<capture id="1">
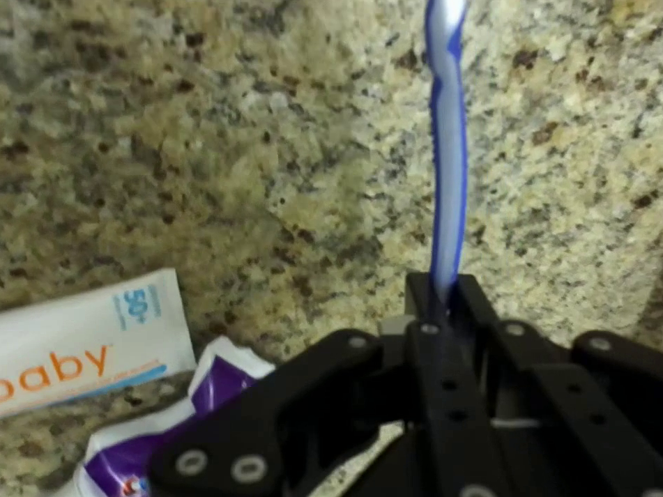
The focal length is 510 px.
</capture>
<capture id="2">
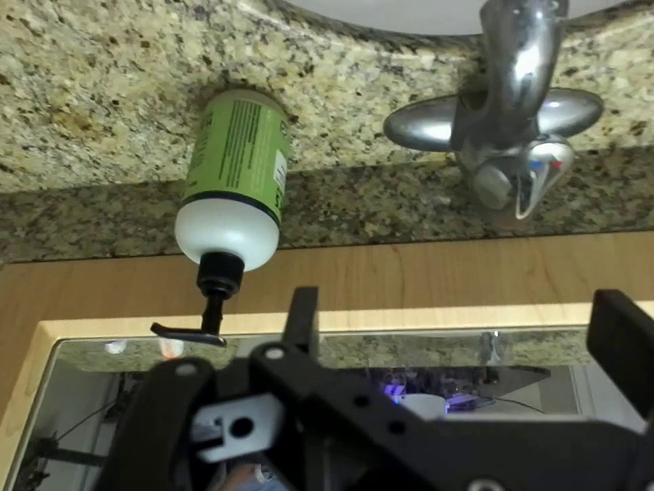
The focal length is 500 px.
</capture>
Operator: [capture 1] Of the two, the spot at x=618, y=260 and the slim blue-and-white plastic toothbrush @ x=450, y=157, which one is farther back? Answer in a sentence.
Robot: Of the spot at x=618, y=260 and the slim blue-and-white plastic toothbrush @ x=450, y=157, the more distant from the viewpoint is the spot at x=618, y=260.
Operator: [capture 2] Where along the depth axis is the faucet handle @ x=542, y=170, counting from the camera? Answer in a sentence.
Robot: The distance from the camera to the faucet handle @ x=542, y=170 is 12.1 in.
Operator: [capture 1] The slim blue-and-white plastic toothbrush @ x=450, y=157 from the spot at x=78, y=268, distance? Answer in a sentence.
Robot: Taking depth into account, the slim blue-and-white plastic toothbrush @ x=450, y=157 and the spot at x=78, y=268 are 5.7 in apart.
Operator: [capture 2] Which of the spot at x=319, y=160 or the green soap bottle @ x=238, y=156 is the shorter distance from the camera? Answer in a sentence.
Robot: Between the spot at x=319, y=160 and the green soap bottle @ x=238, y=156, the lens is nearest to the green soap bottle @ x=238, y=156.
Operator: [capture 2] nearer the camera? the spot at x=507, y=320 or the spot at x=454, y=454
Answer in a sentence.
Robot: In the comparison between the spot at x=507, y=320 and the spot at x=454, y=454, the closer to the camera is the spot at x=454, y=454.
